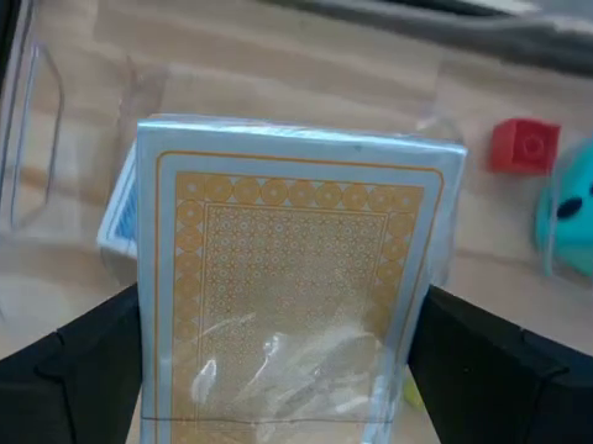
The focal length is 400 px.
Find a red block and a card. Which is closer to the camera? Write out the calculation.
Red block: at (525, 137), depth ~ 25.0 cm
Card: at (289, 211), depth ~ 8.6 cm
Comparison: 8.6 < 25.0
Closer: card
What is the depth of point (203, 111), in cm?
26.0
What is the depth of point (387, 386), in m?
0.100
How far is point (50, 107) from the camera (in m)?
0.257
